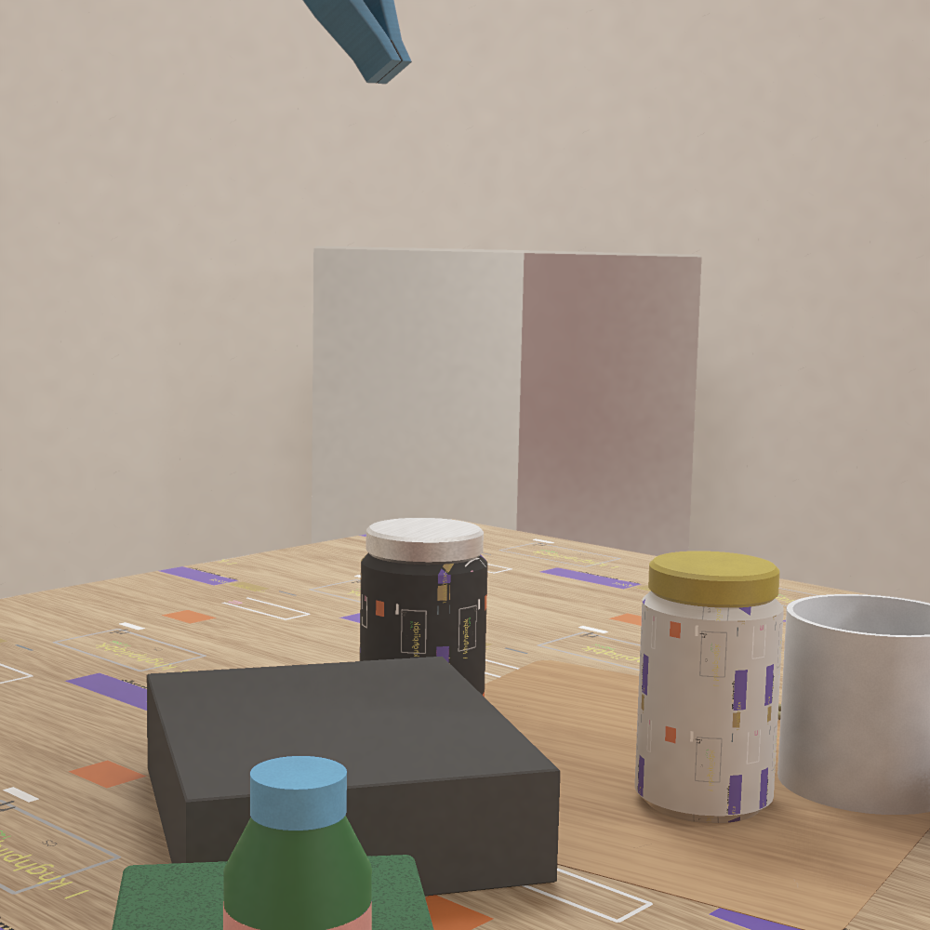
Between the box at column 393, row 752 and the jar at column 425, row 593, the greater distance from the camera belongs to the jar.
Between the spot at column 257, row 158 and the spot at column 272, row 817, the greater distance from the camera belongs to the spot at column 257, row 158.
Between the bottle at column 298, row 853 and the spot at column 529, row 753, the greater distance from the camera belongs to the spot at column 529, row 753.
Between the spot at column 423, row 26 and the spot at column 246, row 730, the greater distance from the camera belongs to the spot at column 423, row 26.
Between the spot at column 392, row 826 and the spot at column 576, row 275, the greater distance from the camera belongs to the spot at column 576, row 275.
